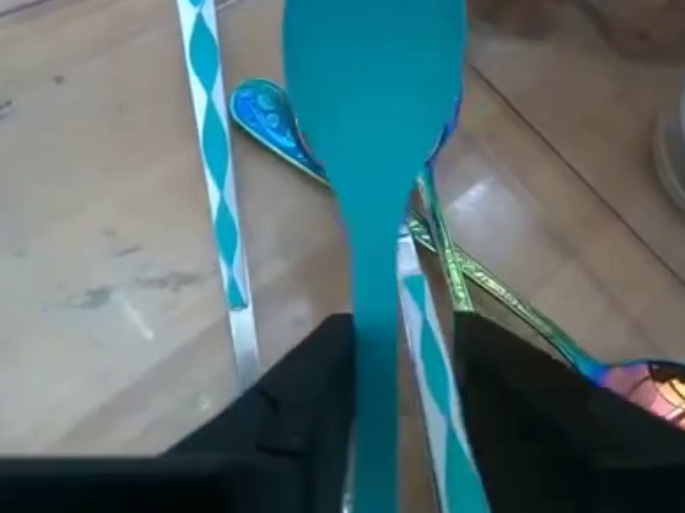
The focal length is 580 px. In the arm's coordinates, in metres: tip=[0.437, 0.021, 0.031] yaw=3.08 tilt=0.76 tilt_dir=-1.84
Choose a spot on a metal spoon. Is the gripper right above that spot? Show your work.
Metal spoon: at (680, 391)
Going straight down, the gripper lands at: (397, 330)
Offset right in the image ~ 0.080 m
Offset up in the image ~ -0.008 m
Image right, in the arm's axes = (cos(yaw), sin(yaw)) = (cos(3.08), sin(3.08)) = (-0.998, 0.062)
Image up, in the arm's axes = (-sin(yaw), cos(yaw)) = (-0.062, -0.998)
Move = offset right * image right + offset up * image up = 0.080 * (-0.998, 0.062) + (-0.008) * (-0.062, -0.998) = (-0.079, 0.013) m
New position = tip + move = (0.437, 0.021) + (-0.079, 0.013) = (0.358, 0.034) m
Length of the move = sqrt((-0.079)**2 + 0.013**2) = 0.080 m
Lined up (within 0.02 m)? 0.080 >= 0.02, so no
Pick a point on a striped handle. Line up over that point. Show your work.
Striped handle: at (448, 453)
Going straight down, the gripper lands at: (397, 330)
Offset right in the image ~ 0.019 m
Offset up in the image ~ -0.022 m
Image right, in the arm's axes = (cos(yaw), sin(yaw)) = (cos(3.08), sin(3.08)) = (-0.998, 0.062)
Image up, in the arm's axes = (-sin(yaw), cos(yaw)) = (-0.062, -0.998)
Move = offset right * image right + offset up * image up = 0.019 * (-0.998, 0.062) + (-0.022) * (-0.062, -0.998) = (-0.018, 0.023) m
New position = tip + move = (0.437, 0.021) + (-0.018, 0.023) = (0.419, 0.044) m
Length of the move = sqrt((-0.018)**2 + 0.023**2) = 0.029 m
Lined up already (within 0.02 m)? 0.029 >= 0.02, so no
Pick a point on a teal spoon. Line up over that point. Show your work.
Teal spoon: at (372, 0)
Going straight down, the gripper lands at: (397, 330)
Offset right in the image ~ -0.010 m
Offset up in the image ~ 0.052 m
Image right, in the arm's axes = (cos(yaw), sin(yaw)) = (cos(3.08), sin(3.08)) = (-0.998, 0.062)
Image up, in the arm's axes = (-sin(yaw), cos(yaw)) = (-0.062, -0.998)
Move = offset right * image right + offset up * image up = -0.010 * (-0.998, 0.062) + 0.052 * (-0.062, -0.998) = (0.007, -0.053) m
New position = tip + move = (0.437, 0.021) + (0.007, -0.053) = (0.444, -0.032) m
Length of the move = sqrt(0.007**2 + (-0.053)**2) = 0.053 m
Lined up already (within 0.02 m)? 0.053 >= 0.02, so no
